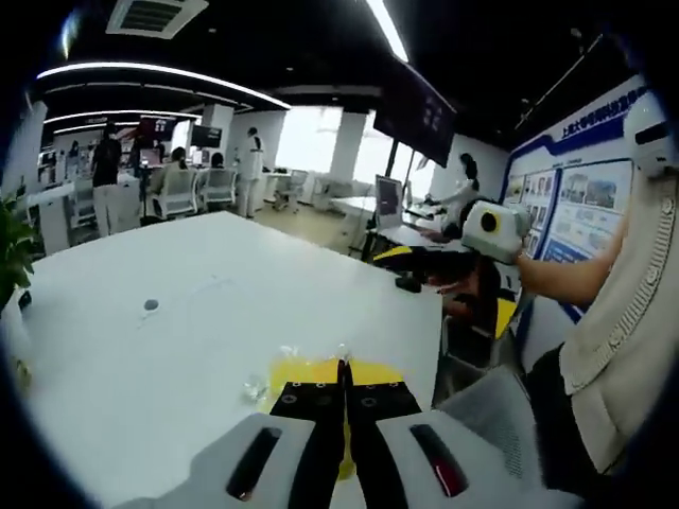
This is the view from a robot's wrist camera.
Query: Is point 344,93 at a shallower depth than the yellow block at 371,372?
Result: Nope.
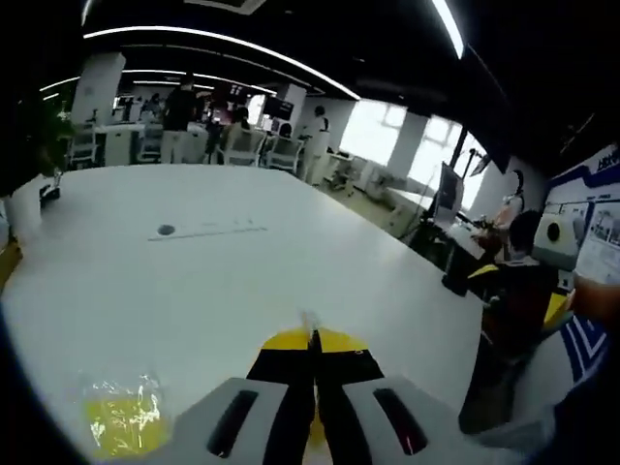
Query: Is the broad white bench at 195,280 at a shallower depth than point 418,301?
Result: Yep.
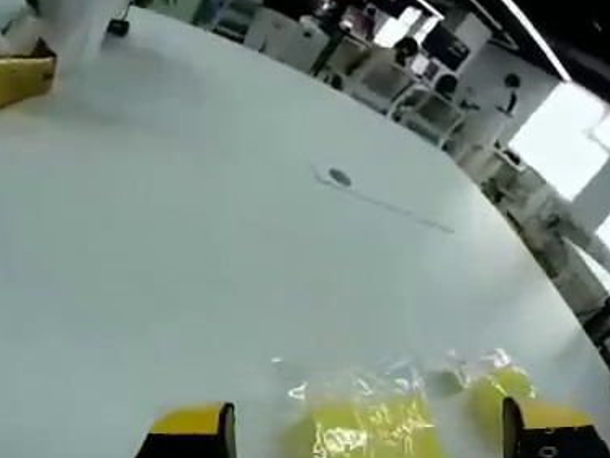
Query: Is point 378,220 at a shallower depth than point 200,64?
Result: Yep.
